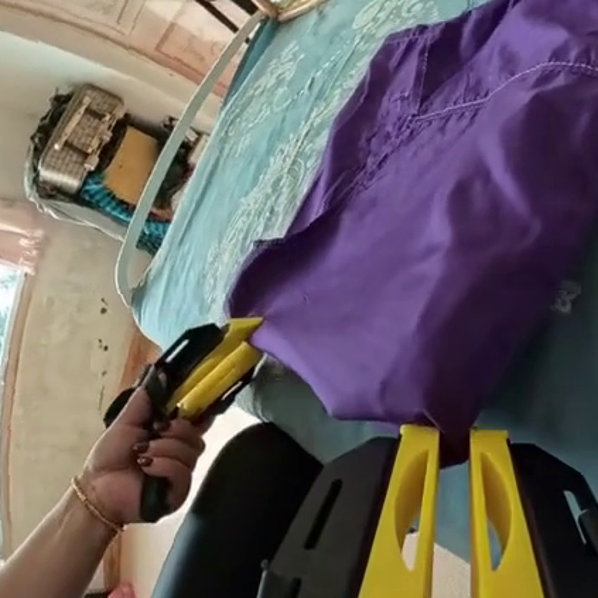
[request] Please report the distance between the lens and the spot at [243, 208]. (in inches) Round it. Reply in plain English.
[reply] The distance between the lens and the spot at [243, 208] is 29 inches.
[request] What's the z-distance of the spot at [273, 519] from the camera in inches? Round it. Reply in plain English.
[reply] The spot at [273, 519] appears at a camera distance of 14 inches.
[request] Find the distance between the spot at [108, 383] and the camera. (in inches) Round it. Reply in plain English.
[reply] From the lens, the spot at [108, 383] is about 132 inches away.
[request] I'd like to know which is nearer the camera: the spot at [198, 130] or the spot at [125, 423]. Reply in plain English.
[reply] Of the spot at [198, 130] and the spot at [125, 423], the camera is closer to the spot at [125, 423].
